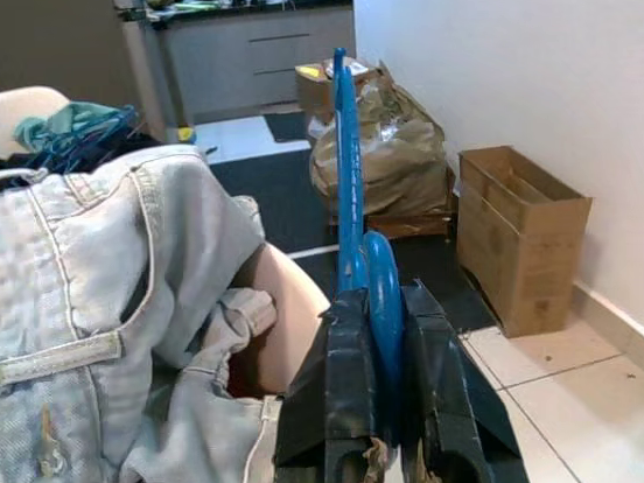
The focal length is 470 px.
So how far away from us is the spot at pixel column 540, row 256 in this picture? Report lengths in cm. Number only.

110.8

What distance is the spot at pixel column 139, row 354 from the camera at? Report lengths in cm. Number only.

21.0

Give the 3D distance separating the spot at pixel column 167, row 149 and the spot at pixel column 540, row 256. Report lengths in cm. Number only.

104.2

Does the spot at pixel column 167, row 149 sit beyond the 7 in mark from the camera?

yes

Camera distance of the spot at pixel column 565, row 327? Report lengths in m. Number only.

1.237

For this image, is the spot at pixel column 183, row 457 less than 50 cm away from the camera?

yes

